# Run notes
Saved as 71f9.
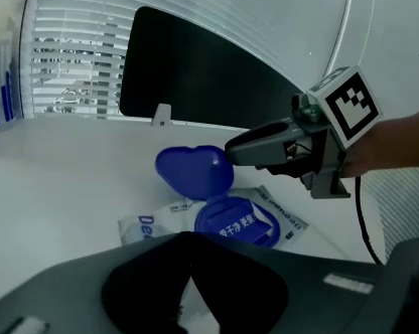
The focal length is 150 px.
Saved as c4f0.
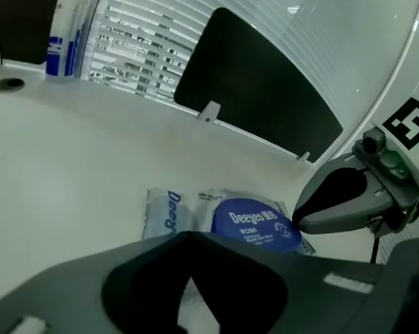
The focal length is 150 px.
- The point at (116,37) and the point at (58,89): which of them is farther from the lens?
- the point at (116,37)
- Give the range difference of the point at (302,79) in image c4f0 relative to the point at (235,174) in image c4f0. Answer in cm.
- 11.9 cm
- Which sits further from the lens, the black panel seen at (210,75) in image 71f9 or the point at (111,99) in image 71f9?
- the black panel seen at (210,75) in image 71f9
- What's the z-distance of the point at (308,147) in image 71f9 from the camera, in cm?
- 15.9 cm
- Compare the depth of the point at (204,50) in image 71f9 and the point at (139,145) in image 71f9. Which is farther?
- the point at (204,50) in image 71f9
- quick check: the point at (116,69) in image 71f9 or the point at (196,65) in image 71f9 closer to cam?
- the point at (116,69) in image 71f9
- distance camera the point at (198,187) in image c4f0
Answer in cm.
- 18.9 cm
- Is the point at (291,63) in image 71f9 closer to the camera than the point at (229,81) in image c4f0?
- no
